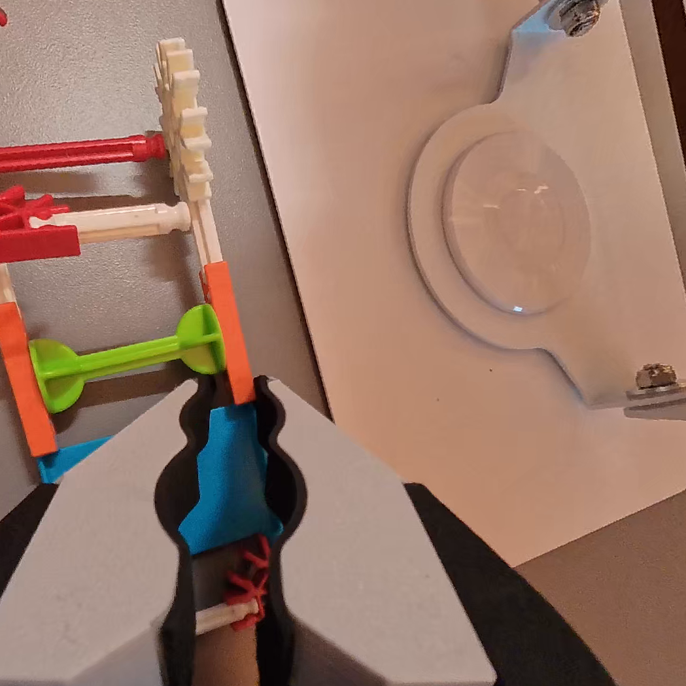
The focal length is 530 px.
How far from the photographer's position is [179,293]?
0.500 feet

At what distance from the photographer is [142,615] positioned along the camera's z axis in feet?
0.201

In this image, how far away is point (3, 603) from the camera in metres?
0.059

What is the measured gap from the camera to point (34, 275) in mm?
133

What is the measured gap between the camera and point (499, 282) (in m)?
0.198

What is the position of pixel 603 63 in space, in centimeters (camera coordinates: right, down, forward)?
(9.5, -10.3, 25.1)

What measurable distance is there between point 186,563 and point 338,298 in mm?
116

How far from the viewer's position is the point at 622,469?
223 mm

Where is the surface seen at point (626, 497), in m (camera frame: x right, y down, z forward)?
(0.105, 0.062, 0.221)

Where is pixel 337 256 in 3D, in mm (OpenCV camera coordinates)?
(-4, -26, 178)

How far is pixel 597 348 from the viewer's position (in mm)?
221

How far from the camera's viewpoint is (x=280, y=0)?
185mm

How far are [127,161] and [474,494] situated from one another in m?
0.152

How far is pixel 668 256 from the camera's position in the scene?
0.253 metres
